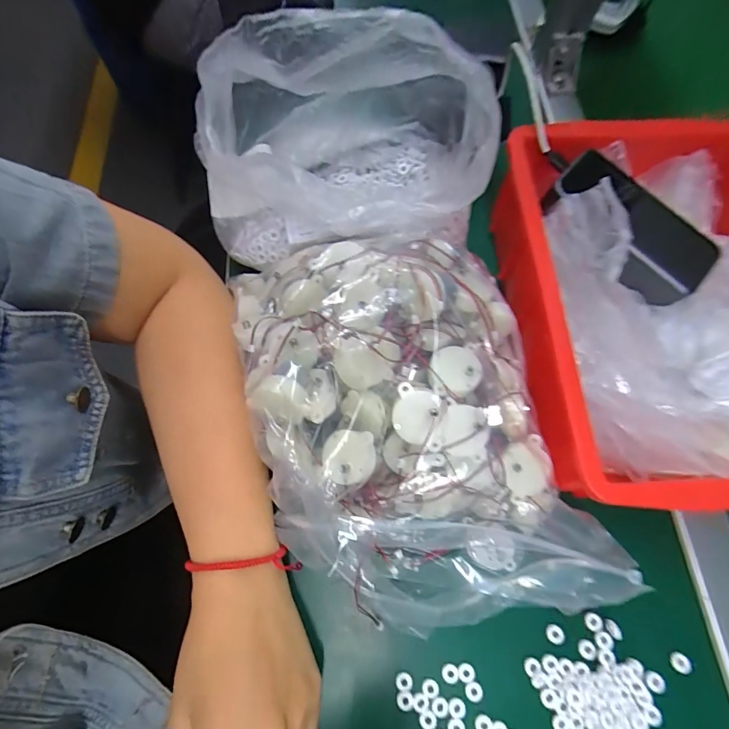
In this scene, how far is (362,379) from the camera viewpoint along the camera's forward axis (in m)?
0.238

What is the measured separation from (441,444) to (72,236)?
9.76 inches

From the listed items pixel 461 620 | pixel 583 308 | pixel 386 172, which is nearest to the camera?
pixel 461 620

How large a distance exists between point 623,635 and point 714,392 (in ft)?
0.598

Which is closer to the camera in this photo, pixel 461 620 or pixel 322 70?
pixel 322 70

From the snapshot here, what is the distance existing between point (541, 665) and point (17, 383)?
36.5 centimetres

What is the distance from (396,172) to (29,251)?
0.278 metres

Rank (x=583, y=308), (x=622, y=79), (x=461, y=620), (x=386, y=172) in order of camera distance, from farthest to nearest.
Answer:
(x=622, y=79) > (x=386, y=172) > (x=583, y=308) > (x=461, y=620)

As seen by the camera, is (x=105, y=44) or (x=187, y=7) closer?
(x=187, y=7)

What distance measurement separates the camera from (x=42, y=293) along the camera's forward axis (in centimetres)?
21.8

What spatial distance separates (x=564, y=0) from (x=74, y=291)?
544 mm

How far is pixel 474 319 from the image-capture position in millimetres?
268

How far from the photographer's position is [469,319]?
268mm

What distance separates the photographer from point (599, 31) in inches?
18.25

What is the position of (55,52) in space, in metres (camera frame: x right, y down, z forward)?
(-0.941, -0.947, 1.213)

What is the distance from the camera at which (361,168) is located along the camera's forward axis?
35.7 cm

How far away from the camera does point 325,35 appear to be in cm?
20.3

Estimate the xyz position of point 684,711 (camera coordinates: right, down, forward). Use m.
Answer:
(0.209, 0.227, 0.258)

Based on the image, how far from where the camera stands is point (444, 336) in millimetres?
254

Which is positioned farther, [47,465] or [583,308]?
[583,308]

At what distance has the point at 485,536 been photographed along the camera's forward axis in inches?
10.33

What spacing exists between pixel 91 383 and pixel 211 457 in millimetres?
89

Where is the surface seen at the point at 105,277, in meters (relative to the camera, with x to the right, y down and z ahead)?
(-0.162, -0.054, 0.246)
